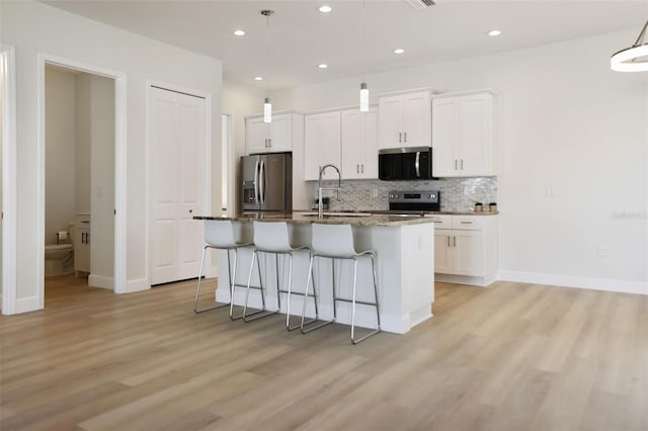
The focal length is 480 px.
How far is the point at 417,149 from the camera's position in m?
6.34

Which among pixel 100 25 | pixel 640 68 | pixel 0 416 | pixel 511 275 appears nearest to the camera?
pixel 0 416

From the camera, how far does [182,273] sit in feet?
19.8

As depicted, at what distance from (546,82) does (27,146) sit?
18.7ft

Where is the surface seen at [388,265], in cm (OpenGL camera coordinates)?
(51, -40, -377)

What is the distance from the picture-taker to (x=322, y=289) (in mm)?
4145

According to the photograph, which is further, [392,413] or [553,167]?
[553,167]

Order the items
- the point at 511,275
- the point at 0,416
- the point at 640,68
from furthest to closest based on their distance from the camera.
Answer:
the point at 511,275 → the point at 640,68 → the point at 0,416

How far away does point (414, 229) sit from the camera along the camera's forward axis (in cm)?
392

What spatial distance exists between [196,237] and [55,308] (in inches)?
78.0

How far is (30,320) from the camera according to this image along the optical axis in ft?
13.4

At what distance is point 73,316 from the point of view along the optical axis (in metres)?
4.24

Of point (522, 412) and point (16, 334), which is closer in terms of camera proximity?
point (522, 412)

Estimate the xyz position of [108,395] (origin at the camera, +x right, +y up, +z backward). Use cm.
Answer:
(-114, -95, -252)

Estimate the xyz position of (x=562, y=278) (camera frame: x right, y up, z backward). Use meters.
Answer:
(2.88, -0.76, -5.75)

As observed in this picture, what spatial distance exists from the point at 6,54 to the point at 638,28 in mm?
6376

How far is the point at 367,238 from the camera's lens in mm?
3891

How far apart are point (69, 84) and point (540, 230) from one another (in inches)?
269

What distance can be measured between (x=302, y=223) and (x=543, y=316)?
2.32 m

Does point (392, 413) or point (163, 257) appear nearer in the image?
point (392, 413)

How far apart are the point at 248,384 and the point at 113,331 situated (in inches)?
64.6

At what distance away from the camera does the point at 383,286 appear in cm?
381

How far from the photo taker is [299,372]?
113 inches
